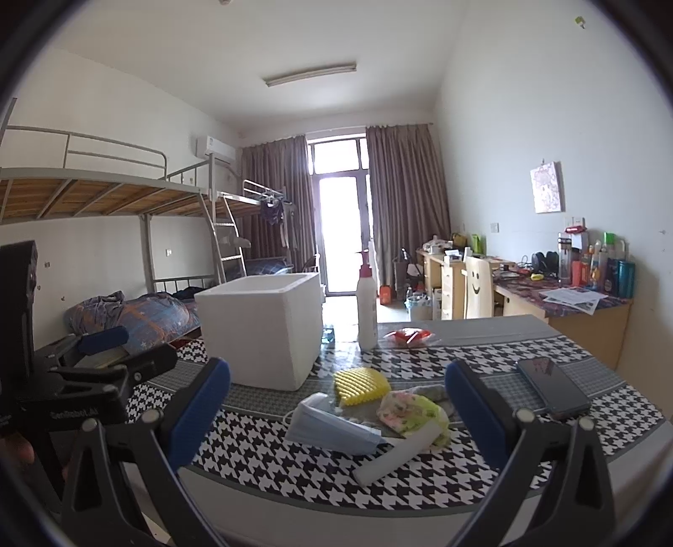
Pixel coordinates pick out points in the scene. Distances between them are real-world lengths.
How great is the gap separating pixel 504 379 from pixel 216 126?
4.547m

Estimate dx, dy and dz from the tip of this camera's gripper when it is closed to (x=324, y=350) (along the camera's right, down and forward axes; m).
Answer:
(-0.029, 0.097, 0.398)

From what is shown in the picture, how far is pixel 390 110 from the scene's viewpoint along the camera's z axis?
3.421 metres

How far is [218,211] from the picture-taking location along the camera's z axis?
2785 mm

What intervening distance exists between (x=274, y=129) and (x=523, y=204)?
399.5 cm

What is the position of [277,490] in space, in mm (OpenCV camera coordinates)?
(-58, 199, 188)

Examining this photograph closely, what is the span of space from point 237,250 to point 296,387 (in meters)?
2.133

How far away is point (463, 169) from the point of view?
8.593ft

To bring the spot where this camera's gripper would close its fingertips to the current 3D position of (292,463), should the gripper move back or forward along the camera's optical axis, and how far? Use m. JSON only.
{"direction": "forward", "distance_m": 0.099}

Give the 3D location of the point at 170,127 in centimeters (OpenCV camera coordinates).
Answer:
(-212.3, -202.3, 229.2)

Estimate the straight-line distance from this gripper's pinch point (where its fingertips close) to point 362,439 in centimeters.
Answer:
15.0

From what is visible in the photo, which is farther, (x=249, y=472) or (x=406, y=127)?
(x=406, y=127)

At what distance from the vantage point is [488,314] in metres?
1.076

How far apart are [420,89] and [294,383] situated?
4.013 meters

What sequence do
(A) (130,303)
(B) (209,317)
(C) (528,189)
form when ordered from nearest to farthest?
(B) (209,317), (A) (130,303), (C) (528,189)

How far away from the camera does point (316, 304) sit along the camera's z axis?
485 millimetres

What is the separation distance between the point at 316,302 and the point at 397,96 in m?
3.942

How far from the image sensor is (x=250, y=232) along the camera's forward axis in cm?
416.9

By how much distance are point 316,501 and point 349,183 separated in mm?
4194

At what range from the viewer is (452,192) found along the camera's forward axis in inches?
127.68

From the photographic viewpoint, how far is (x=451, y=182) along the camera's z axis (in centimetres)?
321.8

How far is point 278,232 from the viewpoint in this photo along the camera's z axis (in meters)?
4.055

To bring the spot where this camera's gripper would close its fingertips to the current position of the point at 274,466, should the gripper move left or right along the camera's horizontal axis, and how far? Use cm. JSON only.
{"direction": "left", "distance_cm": 6.8}

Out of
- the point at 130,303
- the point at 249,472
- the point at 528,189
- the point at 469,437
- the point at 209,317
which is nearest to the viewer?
the point at 249,472

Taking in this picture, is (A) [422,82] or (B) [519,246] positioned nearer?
(B) [519,246]

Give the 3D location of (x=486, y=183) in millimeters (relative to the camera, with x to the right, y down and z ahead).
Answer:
(1448, -999, 2062)

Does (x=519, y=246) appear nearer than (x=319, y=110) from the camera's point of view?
Yes
